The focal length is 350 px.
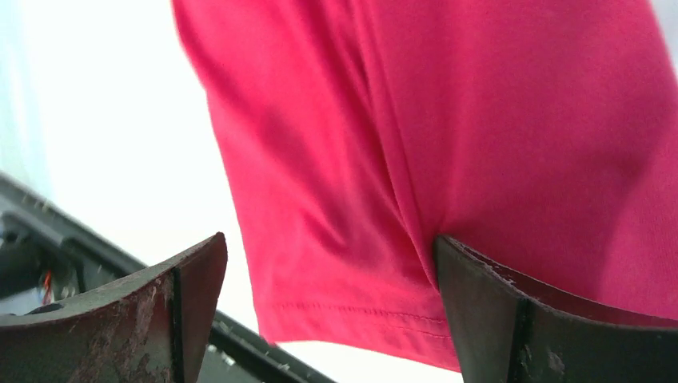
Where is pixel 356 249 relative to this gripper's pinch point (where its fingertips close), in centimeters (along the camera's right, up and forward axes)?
(1.2, -0.6, 1.5)

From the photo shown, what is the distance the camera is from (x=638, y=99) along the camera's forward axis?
10.3cm

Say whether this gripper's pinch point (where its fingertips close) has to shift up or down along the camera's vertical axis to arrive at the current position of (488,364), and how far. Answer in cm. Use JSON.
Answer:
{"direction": "down", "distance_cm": 2.8}

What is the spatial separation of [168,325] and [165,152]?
18.1 cm

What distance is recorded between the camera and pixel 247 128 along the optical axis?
17.7 centimetres

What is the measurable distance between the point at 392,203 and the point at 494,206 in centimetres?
4.1

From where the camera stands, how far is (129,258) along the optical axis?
31.9cm

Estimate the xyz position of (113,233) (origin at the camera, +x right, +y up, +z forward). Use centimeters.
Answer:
(-21.3, -3.7, 32.3)

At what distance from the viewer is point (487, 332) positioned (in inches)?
3.86

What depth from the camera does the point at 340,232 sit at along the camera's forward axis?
0.17m

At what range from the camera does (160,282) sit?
0.09m

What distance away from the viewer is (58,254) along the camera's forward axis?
386mm

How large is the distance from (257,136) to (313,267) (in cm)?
7.3

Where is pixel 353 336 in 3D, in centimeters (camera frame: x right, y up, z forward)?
(0.7, -7.4, 17.9)

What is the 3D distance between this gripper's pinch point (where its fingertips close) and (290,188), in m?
0.04

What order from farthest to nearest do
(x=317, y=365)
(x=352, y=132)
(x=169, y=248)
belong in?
(x=169, y=248) > (x=317, y=365) > (x=352, y=132)

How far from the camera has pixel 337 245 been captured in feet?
0.55

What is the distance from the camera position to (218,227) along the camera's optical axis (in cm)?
23.3

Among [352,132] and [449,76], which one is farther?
[352,132]

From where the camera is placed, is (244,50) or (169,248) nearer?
(244,50)

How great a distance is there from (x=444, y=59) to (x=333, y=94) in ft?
0.16

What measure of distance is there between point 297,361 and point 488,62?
205 mm

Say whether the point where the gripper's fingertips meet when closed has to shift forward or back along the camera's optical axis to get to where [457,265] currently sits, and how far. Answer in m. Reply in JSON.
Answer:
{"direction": "back", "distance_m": 0.027}

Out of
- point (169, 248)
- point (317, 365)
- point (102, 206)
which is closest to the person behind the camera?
point (317, 365)

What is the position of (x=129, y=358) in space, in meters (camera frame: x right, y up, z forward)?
(-0.048, -0.037, 0.077)

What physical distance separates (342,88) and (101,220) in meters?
0.30

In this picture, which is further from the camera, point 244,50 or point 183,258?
point 244,50
